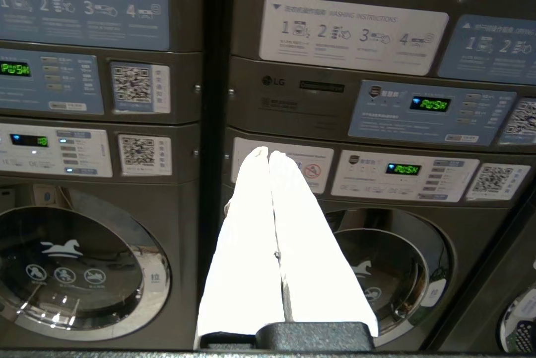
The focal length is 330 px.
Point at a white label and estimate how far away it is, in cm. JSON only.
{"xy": [334, 34], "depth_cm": 51.8}
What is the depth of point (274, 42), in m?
0.530
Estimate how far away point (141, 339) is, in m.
0.975
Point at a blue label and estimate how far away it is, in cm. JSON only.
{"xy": [124, 24], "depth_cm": 52.2}
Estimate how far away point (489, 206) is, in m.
0.715
